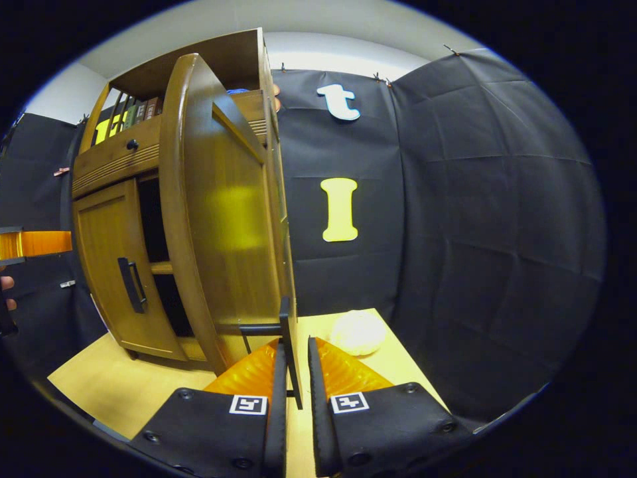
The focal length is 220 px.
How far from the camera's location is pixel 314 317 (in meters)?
0.828

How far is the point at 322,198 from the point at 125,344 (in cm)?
100.9

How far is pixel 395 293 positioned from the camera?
116.2cm

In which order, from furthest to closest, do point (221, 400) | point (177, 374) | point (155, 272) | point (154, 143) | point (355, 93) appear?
point (355, 93) → point (177, 374) → point (155, 272) → point (154, 143) → point (221, 400)

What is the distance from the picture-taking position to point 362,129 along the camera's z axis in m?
0.944

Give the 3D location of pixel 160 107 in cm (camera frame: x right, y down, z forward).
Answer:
(-56.0, -57.7, 48.1)

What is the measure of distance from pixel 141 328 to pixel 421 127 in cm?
141.4

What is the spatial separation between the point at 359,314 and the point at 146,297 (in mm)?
608

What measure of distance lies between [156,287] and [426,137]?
3.992 feet

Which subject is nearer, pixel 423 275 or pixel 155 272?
pixel 155 272

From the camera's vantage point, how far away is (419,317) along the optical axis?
3.235 feet

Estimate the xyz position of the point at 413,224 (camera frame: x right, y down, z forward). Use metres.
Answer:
(0.496, -0.089, 1.026)

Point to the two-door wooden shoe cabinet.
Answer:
(113, 159)

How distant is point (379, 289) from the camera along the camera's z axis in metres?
1.134

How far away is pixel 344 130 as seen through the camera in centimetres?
92.2

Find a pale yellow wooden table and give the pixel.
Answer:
[131, 392]

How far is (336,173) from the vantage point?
3.123ft

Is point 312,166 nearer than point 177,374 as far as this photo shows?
No

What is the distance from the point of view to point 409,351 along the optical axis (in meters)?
1.009
